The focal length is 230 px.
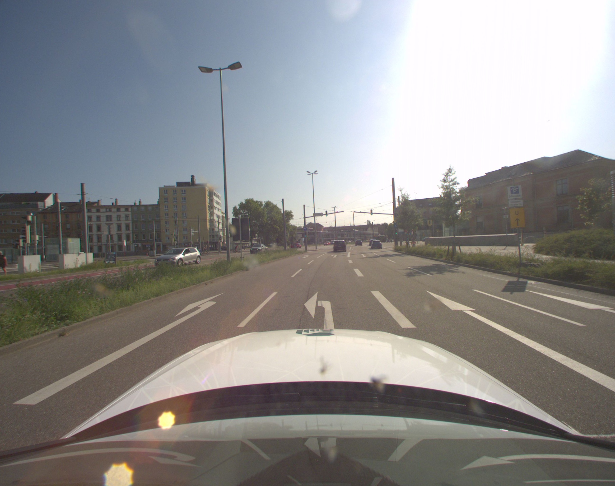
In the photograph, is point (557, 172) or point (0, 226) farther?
point (0, 226)

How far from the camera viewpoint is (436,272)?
10735 mm

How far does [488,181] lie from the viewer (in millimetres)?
46025

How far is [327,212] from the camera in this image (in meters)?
35.4

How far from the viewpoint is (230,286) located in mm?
8442

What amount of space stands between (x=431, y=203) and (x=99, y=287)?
17778mm

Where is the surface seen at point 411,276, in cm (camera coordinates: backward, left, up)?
(-966, -417, -145)

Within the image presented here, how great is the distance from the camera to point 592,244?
468 inches

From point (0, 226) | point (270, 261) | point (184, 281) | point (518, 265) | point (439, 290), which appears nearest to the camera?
point (439, 290)

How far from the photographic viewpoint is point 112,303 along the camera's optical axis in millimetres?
5490

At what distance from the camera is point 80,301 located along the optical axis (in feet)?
17.1

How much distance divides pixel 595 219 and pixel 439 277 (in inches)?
686

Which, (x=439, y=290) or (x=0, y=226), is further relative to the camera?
(x=0, y=226)

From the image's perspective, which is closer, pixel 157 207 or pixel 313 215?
pixel 313 215

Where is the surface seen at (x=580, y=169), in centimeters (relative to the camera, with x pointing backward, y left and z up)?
(-3344, -3899, 1029)

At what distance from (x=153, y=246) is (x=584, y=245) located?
9641 centimetres

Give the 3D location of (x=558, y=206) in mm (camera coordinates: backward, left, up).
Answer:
(-35930, -38462, 5465)

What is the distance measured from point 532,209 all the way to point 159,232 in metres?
98.7

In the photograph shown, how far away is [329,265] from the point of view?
1466 centimetres

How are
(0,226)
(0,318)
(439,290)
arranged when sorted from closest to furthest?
(0,318), (439,290), (0,226)

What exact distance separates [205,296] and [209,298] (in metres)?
0.48

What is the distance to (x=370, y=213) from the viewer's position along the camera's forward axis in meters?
35.2

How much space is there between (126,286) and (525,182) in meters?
53.9
